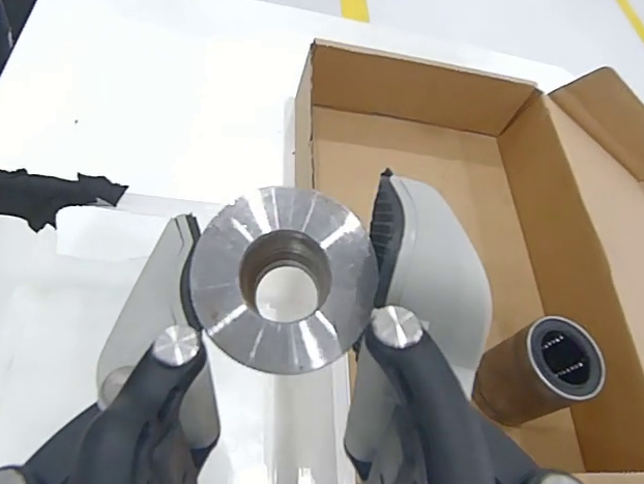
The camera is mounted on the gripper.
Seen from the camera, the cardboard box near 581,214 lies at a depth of 0.372m.
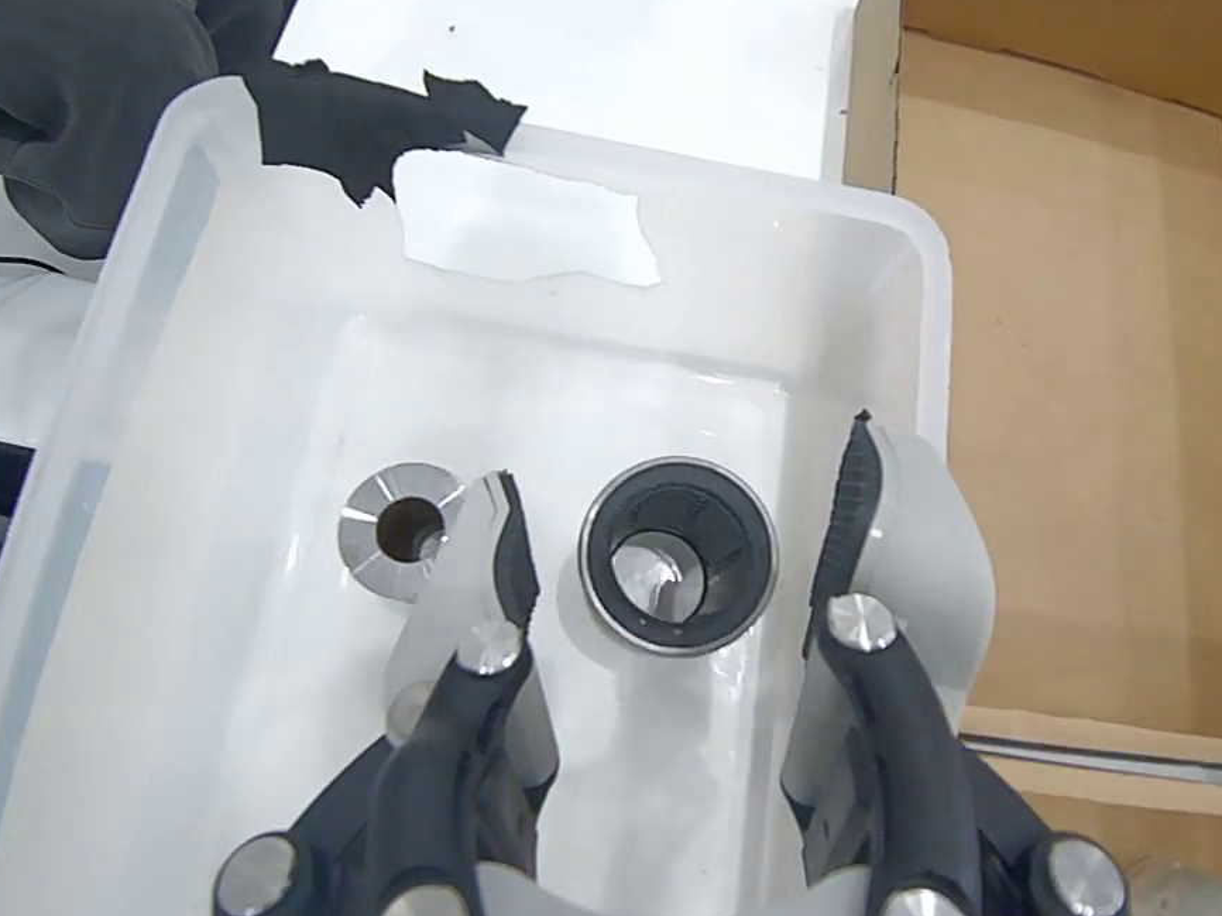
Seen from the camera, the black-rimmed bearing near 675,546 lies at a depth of 0.207m.
